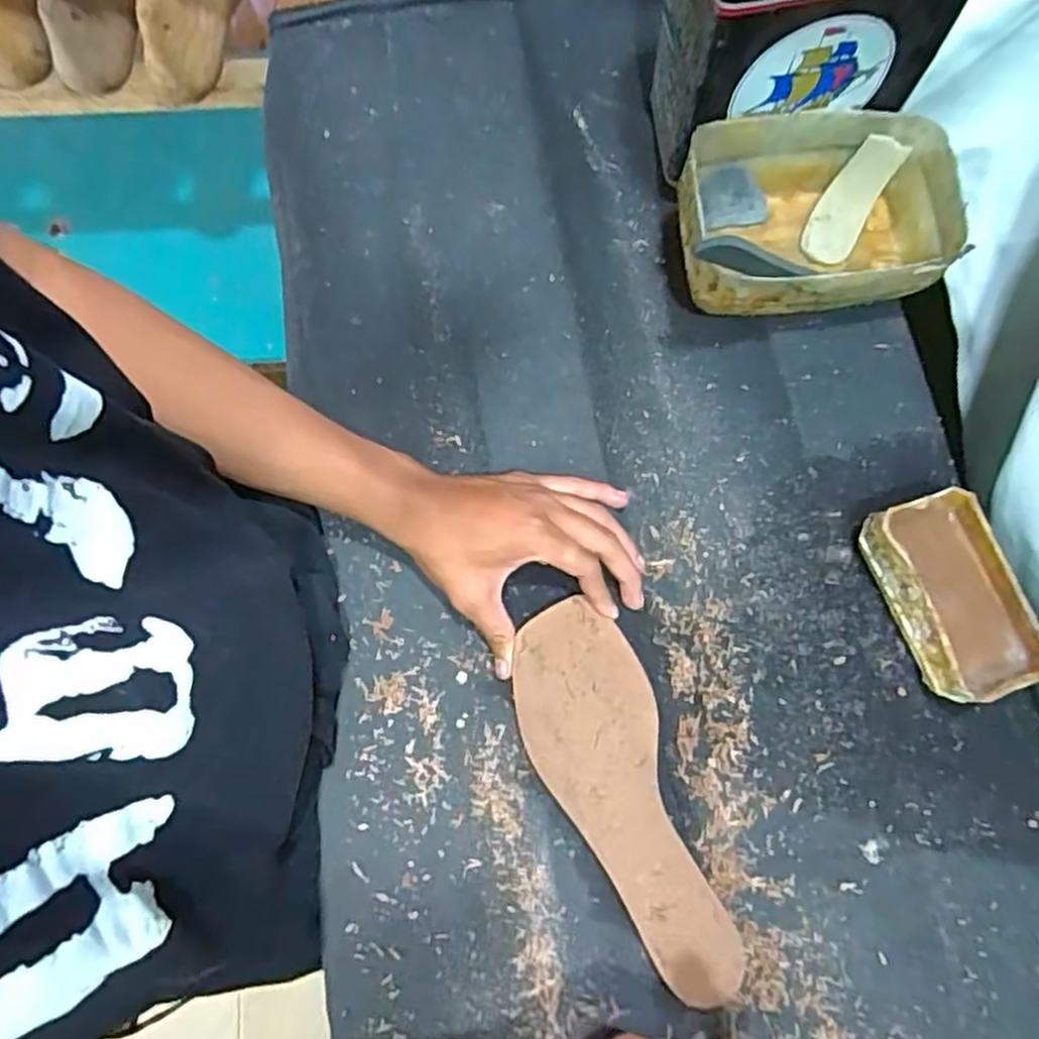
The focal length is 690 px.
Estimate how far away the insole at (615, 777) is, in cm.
42.7
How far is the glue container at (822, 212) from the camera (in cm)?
48.8
